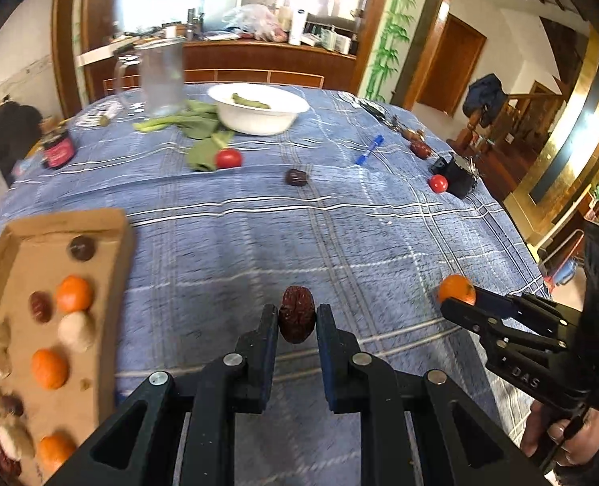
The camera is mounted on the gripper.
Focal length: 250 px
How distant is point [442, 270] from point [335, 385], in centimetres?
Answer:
Looks like 22.7cm.
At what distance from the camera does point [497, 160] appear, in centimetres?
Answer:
About 207.4cm from the camera.
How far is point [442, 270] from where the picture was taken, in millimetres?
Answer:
It's about 238mm away.
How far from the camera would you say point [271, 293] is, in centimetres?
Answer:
Depth: 19.0cm.
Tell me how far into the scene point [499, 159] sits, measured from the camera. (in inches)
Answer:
80.7in or so.
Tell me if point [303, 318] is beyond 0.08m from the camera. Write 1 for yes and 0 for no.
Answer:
1
